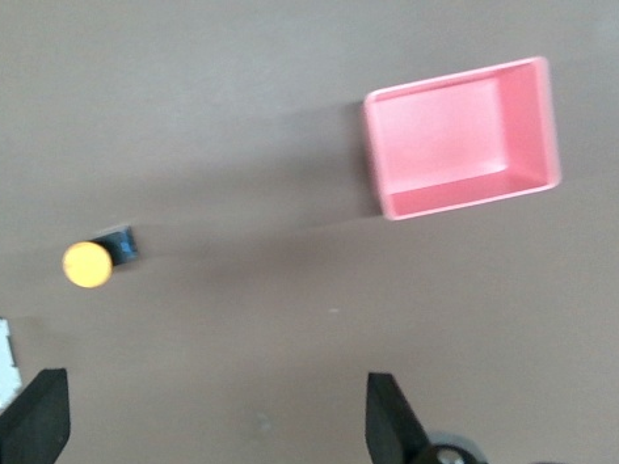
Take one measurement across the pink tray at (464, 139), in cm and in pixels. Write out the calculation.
Physical span ≈ 15.0 cm
Opposite edges: (371, 158), (552, 121)
Apparent span = √((552 - 371)² + (158 - 121)²) = 185 px
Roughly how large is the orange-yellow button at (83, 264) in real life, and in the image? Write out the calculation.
Physical span ≈ 4.1 cm
Opposite edges: (63, 264), (112, 264)
Apparent span = 112 - 63 = 49 px
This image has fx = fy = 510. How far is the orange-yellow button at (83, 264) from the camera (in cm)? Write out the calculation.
Distance = focal length × physical span / apparent span = 510 × 4.1 / 49 = 42.7 cm
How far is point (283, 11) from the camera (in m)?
0.467
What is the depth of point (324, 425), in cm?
52.2
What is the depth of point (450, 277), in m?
0.502
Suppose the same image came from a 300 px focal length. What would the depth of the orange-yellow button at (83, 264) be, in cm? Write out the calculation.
Distance = focal length × physical span / apparent span = 300 × 4.1 / 49 = 25.1 cm
